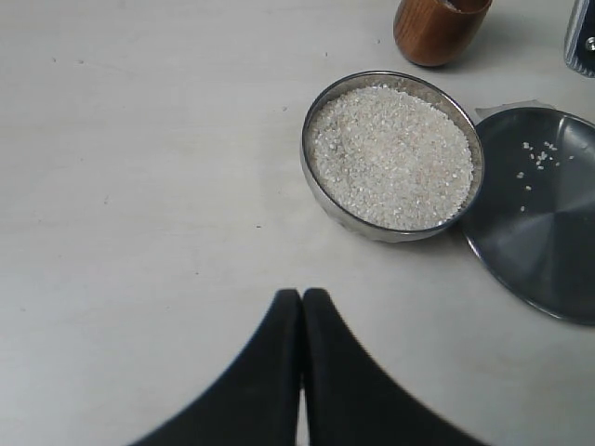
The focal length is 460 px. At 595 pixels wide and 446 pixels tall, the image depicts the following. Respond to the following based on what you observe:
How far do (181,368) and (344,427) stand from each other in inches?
11.10

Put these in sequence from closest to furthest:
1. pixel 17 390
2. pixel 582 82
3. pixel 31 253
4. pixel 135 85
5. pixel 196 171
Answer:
pixel 17 390 < pixel 31 253 < pixel 196 171 < pixel 135 85 < pixel 582 82

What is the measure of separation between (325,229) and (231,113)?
0.441ft

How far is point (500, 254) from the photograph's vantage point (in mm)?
374

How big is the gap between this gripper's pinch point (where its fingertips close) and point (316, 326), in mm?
26

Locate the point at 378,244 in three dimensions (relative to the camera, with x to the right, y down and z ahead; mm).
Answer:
(68, 35, 375)

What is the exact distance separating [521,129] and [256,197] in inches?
9.87

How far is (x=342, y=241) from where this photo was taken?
373mm

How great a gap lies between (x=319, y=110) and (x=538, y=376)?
0.858 feet

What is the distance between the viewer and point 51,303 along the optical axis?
32.3 cm

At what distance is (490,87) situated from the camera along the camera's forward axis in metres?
0.463

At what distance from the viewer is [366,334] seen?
344mm

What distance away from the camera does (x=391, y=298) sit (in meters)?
0.358

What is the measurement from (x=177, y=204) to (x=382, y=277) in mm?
174

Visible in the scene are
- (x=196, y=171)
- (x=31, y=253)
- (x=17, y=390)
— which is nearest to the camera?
(x=17, y=390)

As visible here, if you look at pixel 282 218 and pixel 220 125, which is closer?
pixel 282 218

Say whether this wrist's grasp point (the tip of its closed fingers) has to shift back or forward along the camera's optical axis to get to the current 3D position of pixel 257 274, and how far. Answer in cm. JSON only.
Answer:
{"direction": "forward", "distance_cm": 23.2}

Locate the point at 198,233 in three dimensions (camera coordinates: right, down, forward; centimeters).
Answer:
(-7.6, 2.4, 35.8)

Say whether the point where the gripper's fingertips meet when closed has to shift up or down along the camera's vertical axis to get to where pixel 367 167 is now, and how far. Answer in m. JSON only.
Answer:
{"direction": "up", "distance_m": 0.058}

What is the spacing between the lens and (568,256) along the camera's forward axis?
0.383 metres

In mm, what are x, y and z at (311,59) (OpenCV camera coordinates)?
(16, -139, 447)

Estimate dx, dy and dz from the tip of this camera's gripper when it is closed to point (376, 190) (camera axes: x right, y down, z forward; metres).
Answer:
(0.057, -0.040, 0.213)

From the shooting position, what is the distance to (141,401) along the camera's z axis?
305mm

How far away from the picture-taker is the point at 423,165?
0.348 metres

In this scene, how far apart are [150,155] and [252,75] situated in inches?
4.84

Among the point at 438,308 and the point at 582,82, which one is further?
the point at 582,82

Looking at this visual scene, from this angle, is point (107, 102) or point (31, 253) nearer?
point (31, 253)
